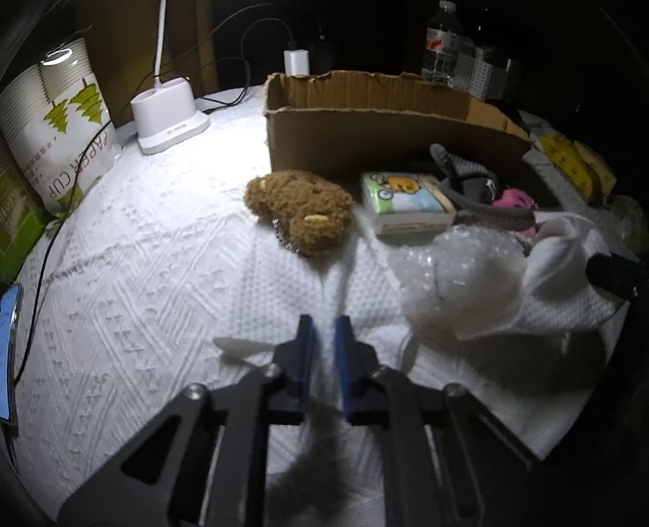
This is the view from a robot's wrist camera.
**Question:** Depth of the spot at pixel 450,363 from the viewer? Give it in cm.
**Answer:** Close to 12.0 centimetres.

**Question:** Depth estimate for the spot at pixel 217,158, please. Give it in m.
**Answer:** Roughly 0.226 metres from the viewpoint.

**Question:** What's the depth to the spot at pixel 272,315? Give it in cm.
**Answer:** 13.0 centimetres, roughly.

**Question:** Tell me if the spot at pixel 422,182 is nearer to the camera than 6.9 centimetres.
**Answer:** Nope

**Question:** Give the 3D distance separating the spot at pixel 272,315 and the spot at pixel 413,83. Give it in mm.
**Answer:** Straight line: 294 millimetres.

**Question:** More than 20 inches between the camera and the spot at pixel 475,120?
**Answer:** Nope

